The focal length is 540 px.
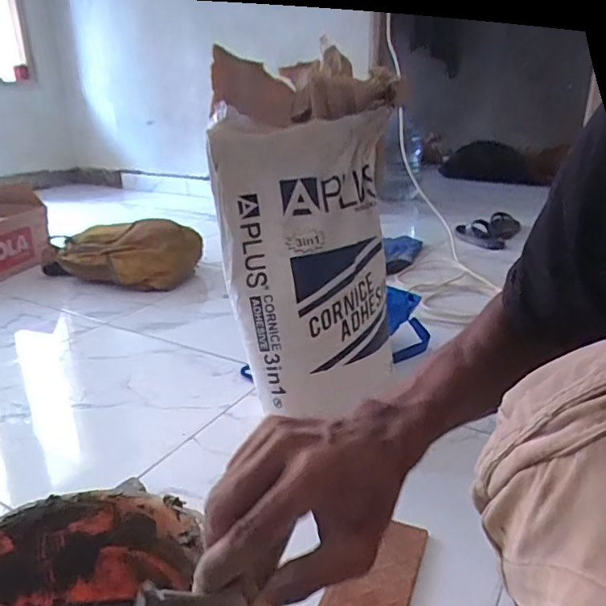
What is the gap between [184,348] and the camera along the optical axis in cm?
119.9

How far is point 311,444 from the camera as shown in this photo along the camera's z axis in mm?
301

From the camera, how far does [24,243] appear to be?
160.0 centimetres

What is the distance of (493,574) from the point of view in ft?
2.065

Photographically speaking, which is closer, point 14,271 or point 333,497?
point 333,497

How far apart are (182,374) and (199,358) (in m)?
0.064

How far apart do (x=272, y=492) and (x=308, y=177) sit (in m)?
0.588

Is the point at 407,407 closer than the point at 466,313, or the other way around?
the point at 407,407

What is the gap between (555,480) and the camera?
0.617 feet

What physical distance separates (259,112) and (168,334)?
2.128 feet

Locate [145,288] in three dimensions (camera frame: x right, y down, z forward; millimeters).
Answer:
(-456, -43, 1554)

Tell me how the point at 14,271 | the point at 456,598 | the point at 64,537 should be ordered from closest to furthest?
the point at 64,537, the point at 456,598, the point at 14,271

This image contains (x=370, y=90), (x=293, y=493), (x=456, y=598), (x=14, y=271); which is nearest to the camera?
(x=293, y=493)

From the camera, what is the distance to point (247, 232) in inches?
32.10

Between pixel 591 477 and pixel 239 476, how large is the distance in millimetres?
180

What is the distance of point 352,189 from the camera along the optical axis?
823 mm

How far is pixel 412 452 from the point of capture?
1.144 ft

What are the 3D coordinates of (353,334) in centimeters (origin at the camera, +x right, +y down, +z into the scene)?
(7.8, 4.9, 83.9)

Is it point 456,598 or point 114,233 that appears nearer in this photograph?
point 456,598

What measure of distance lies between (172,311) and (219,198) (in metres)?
0.706

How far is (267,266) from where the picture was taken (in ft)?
2.707

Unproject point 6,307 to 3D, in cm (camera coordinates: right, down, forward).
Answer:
(-78.2, 1.2, 142.2)

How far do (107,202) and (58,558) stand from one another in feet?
7.791
